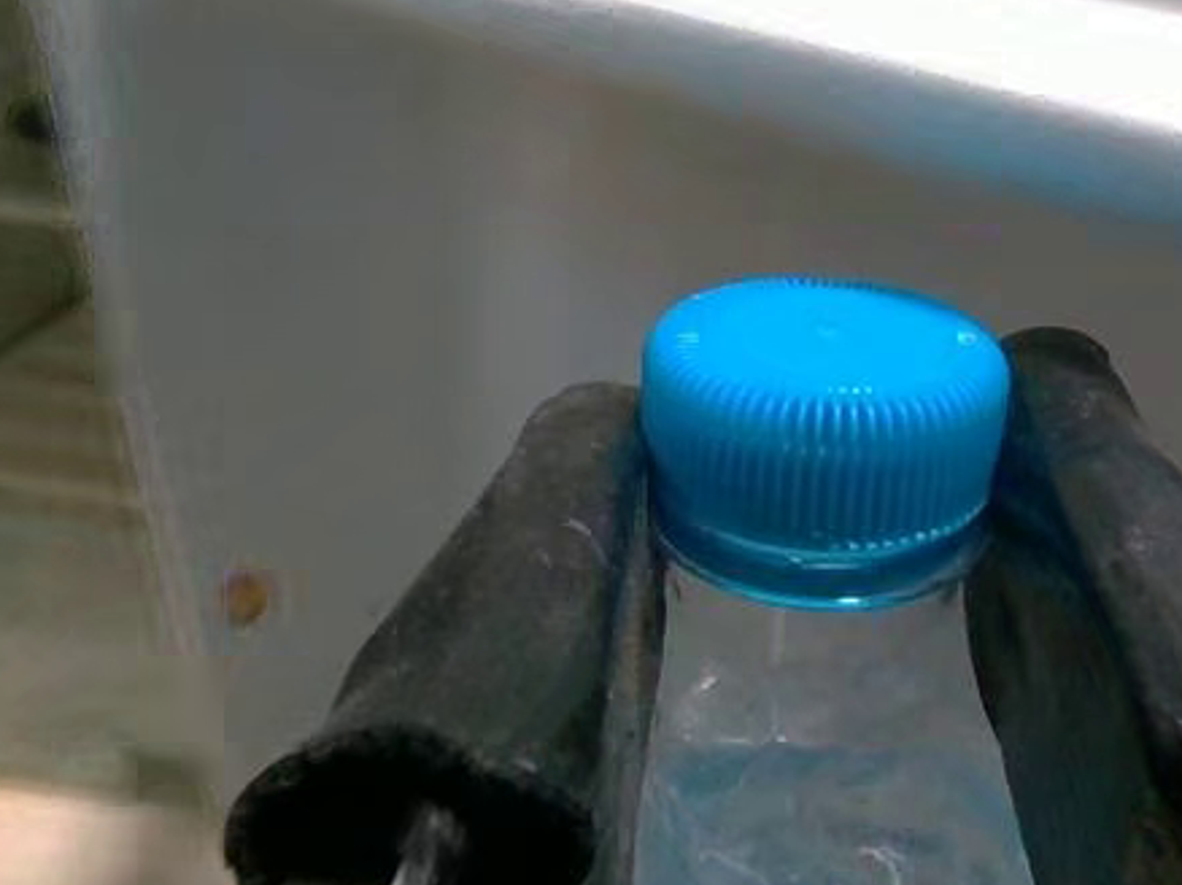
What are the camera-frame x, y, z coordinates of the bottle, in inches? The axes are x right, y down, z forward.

[0.4, 2.0, 4.1]

